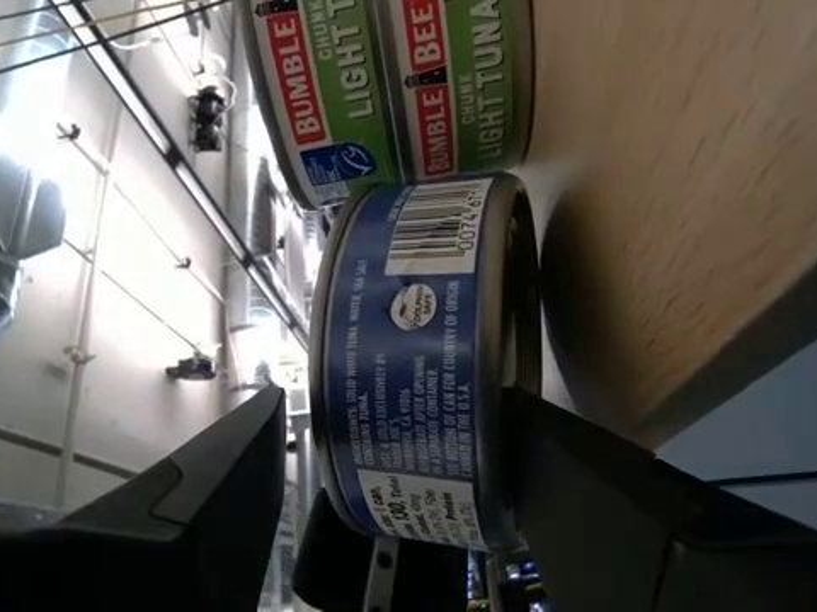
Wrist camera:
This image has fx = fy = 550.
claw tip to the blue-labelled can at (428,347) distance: 0.7in
